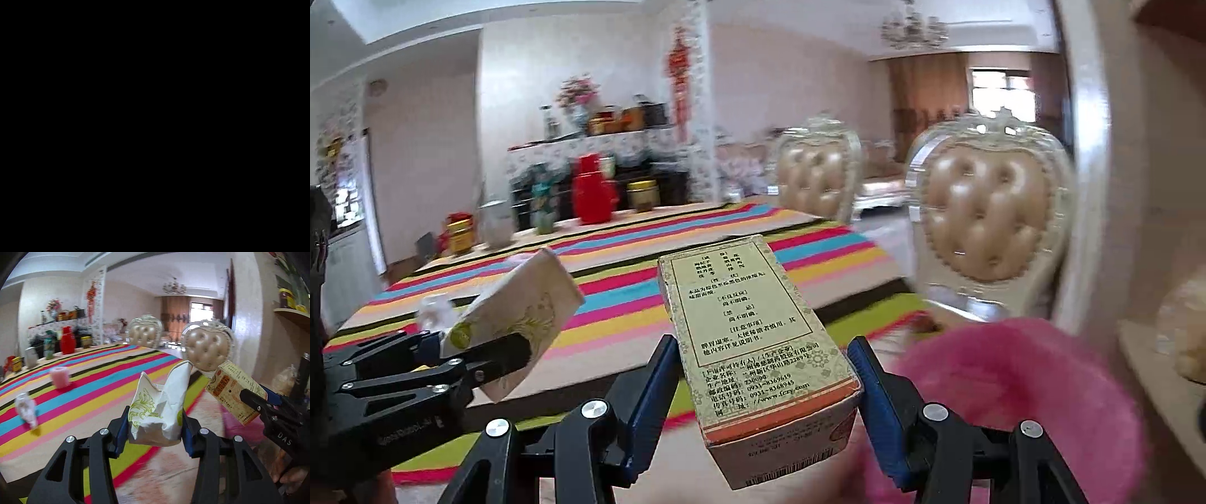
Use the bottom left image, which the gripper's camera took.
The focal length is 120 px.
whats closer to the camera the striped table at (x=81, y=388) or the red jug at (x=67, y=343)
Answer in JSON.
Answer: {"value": "striped table"}
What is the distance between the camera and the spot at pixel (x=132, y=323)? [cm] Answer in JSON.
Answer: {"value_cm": 146.5}
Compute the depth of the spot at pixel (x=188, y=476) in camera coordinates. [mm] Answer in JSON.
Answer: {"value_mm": 133}
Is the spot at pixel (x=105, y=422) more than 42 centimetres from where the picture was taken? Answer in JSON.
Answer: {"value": false}
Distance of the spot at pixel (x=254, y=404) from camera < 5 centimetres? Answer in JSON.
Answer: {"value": false}
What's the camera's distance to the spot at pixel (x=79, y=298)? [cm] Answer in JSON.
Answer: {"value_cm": 208.6}
